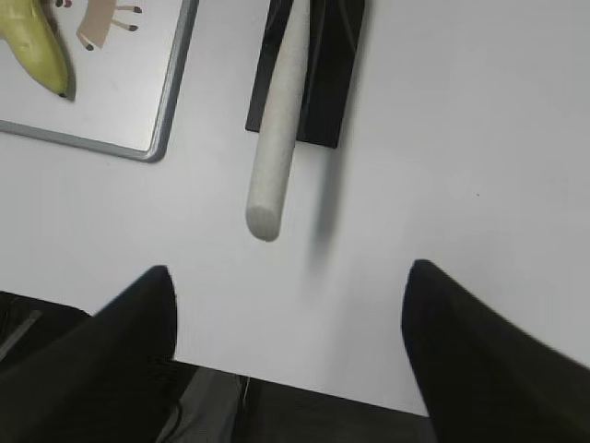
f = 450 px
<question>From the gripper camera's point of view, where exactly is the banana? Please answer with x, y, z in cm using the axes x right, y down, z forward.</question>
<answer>(-20.4, -13.2, 34.2)</answer>
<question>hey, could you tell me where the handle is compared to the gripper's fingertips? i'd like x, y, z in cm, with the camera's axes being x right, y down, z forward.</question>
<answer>(-0.8, -6.6, 11.2)</answer>
